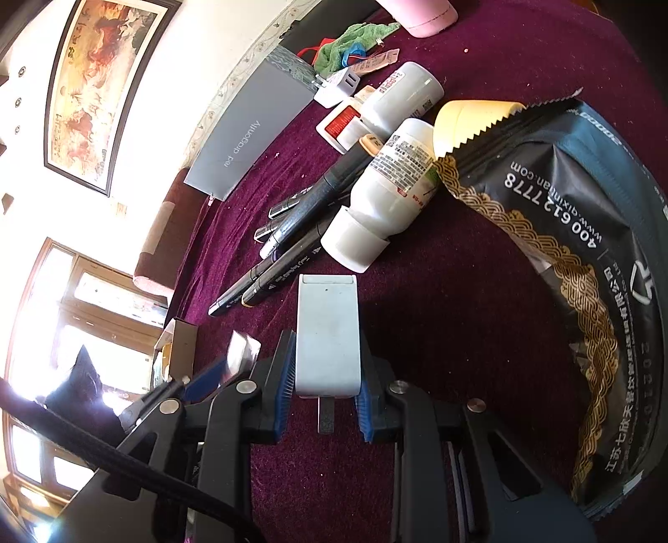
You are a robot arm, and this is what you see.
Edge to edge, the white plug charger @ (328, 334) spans 2.3cm.
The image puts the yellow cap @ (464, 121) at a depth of 7.0cm.
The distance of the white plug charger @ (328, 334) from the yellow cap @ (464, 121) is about 9.3cm.
